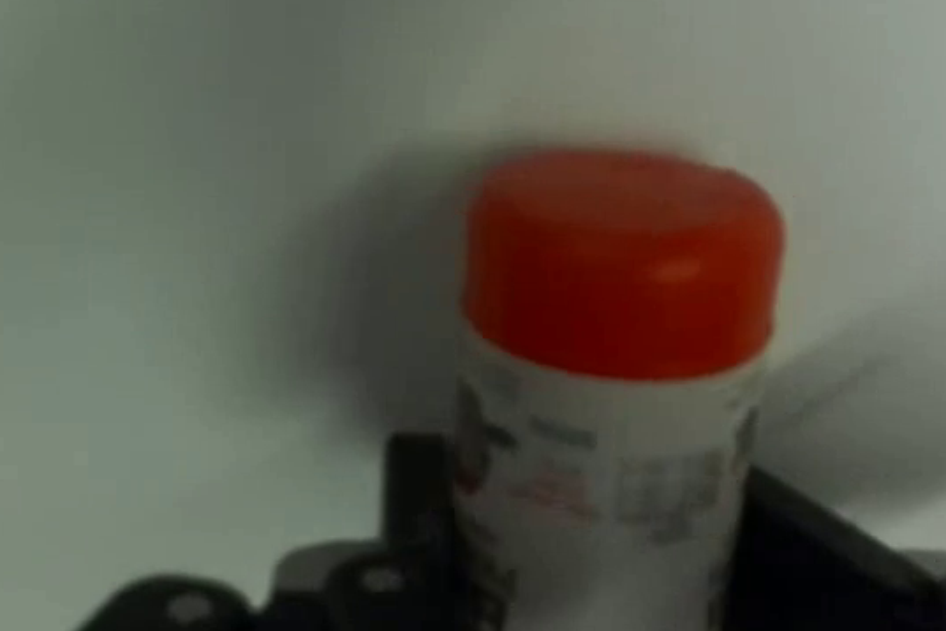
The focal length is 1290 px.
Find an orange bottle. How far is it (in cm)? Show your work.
Pixel: (612, 494)
Endpoints: (450, 455), (741, 492)
Size in the image = sqrt((741 - 450)^2 + (492 - 455)^2) = 293 px
Physical size: about 3.2 cm
Distance from the camera = focal length * physical size / size in the image = 1290 * 3.2 / 293 = 14.1 cm
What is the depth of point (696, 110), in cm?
14.8
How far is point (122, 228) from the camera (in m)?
0.164
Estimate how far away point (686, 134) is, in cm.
14.9
